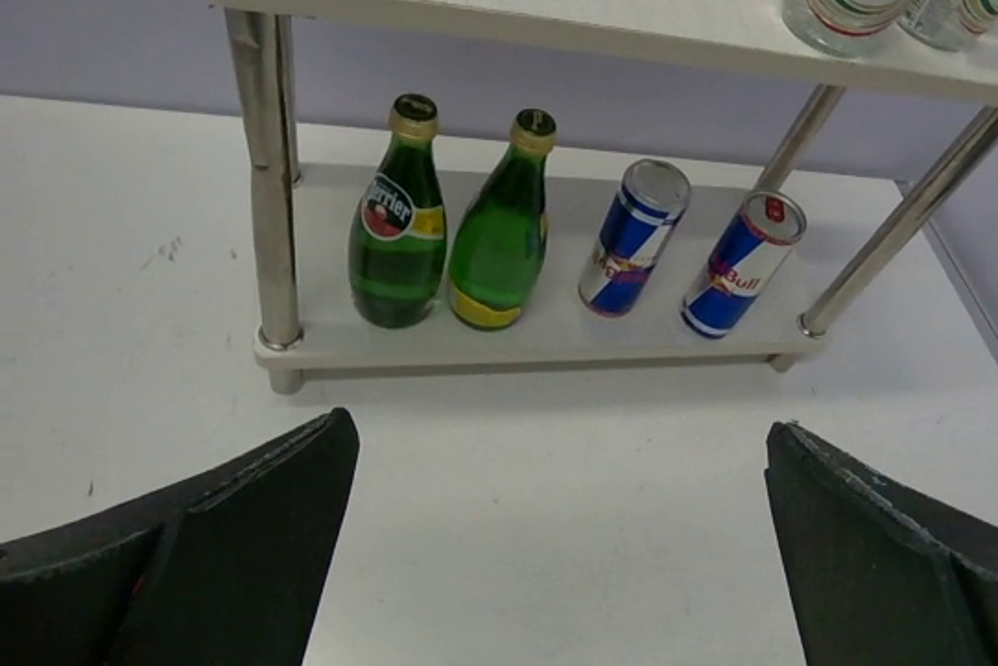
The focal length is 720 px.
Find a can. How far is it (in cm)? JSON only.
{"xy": [768, 224], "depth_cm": 53.5}
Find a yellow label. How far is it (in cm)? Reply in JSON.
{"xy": [465, 307], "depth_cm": 54.4}
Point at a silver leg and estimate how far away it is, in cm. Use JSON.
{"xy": [989, 124], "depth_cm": 48.0}
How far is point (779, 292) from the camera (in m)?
0.690
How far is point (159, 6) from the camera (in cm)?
60.7
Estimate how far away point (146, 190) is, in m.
0.629
